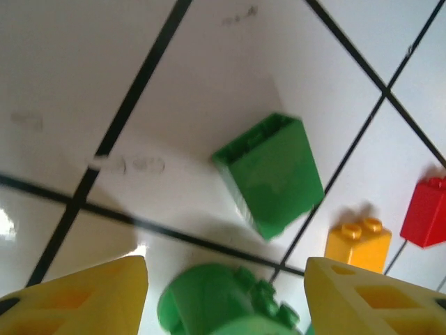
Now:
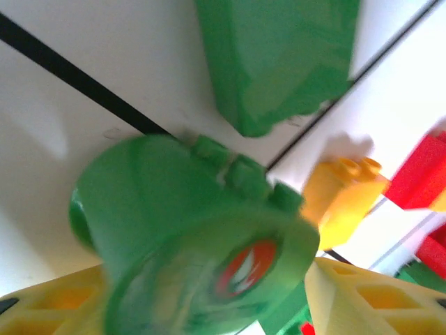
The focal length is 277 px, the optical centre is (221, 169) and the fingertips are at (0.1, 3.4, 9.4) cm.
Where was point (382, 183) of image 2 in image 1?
[385, 236]
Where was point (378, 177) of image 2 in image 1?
[381, 232]
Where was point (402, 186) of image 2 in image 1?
[414, 229]
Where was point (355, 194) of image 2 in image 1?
[364, 251]
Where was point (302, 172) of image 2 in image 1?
[320, 242]
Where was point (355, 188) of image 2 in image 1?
[363, 247]
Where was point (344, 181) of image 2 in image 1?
[351, 244]
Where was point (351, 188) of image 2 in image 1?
[359, 247]
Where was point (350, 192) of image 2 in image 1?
[359, 251]
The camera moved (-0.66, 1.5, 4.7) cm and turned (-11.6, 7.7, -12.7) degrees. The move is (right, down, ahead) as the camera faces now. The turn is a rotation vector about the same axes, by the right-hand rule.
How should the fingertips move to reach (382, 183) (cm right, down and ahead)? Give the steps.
Match in image 1: (385, 236)
Lens distortion: small
Corrected for the turn = (385, 236) rotated by (11.6, -7.7, 12.7) degrees = (323, 204)
Shift in x = 323 - 382 = -59 px
Pixels from centre = 323 - 221 = 102 px
Depth = (focal length · move right - pixels from centre · move ahead) / shift = (277 · (-0.66) - 102 · 4.7) / (-59) = (-182.82 - 479.4) / (-59) = -662.22 / (-59) = 11.2 cm
Right of the camera = (x - centre x) · depth / focal length = (382 - 221) · 11.2 / 277 = 6.5 cm
Down from the camera = (y - centre y) · depth / focal length = (183 - 169) · 11.2 / 277 = 0.6 cm
From the fingertips = (right, down, depth) - fingertips = (6.5, 0.6, 11.2) - (0.1, 3.4, 9.4) = (6.4, -2.8, 1.8) cm
Between the fingers? no
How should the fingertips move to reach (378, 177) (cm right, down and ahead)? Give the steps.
Match in image 1: (381, 232)
Lens distortion: small
Corrected for the turn = (381, 232) rotated by (11.6, -7.7, 12.7) degrees = (321, 200)
Shift in x = 321 - 378 = -57 px
Pixels from centre = 321 - 221 = 100 px
Depth = (focal length · move right - pixels from centre · move ahead) / shift = (277 · (-0.66) - 100 · 4.7) / (-57) = (-182.82 - 470) / (-57) = -652.82 / (-57) = 11.5 cm
Right of the camera = (x - centre x) · depth / focal length = (378 - 221) · 11.5 / 277 = 6.5 cm
Down from the camera = (y - centre y) · depth / focal length = (177 - 169) · 11.5 / 277 = 0.3 cm
From the fingertips = (right, down, depth) - fingertips = (6.5, 0.3, 11.5) - (0.1, 3.4, 9.4) = (6.4, -3.1, 2.1) cm
Between the fingers? no
